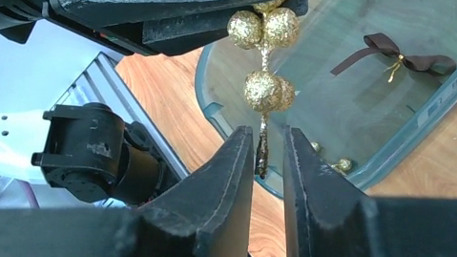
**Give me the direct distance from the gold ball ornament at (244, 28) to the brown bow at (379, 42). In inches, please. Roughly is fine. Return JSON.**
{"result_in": 12}

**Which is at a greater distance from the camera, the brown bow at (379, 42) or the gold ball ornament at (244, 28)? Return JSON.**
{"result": "brown bow"}

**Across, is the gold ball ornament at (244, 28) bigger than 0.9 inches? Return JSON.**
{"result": false}

